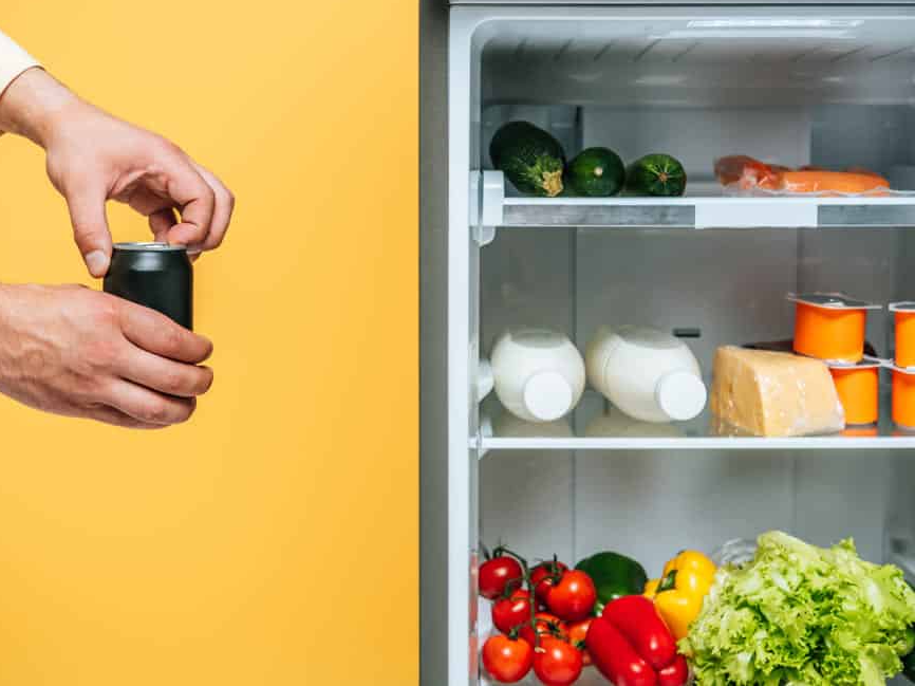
Pick the farther one: the yellow bell pepper located at x=682, y=590 or the black soda can located at x=153, y=278.
1) the yellow bell pepper 2) the black soda can
1)

what depth is the yogurt cup foil lid located at x=832, y=301 at
1) 3.29 metres 2) 0.71 metres 3) 1.53 metres 4) 7.07 metres
3)

Find the distance between the orange yogurt cup located at x=829, y=326 and the black soda can located at x=153, y=278.
1) 0.66 metres 2) 1.34 metres
1)

If you stretched a string from the cheese wedge located at x=772, y=394 straight to the yellow bell pepper located at x=682, y=590, how long would it be?
1) 0.20 metres 2) 0.05 metres 3) 0.10 metres 4) 0.02 metres
1)

Need depth of the cheese wedge from the camera.
1) 0.92 metres 2) 1.46 metres 3) 0.58 metres
2)

